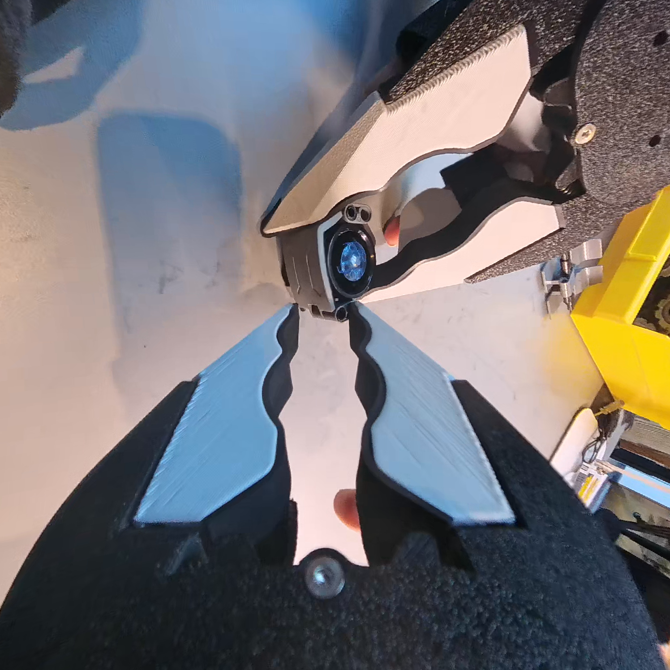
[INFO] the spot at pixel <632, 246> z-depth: 325 mm
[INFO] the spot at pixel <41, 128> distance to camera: 112 mm
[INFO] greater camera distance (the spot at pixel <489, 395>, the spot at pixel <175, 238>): The spot at pixel <489, 395>
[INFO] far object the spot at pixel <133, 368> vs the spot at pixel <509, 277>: The spot at pixel <509, 277>
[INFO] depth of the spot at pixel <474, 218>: 146 mm
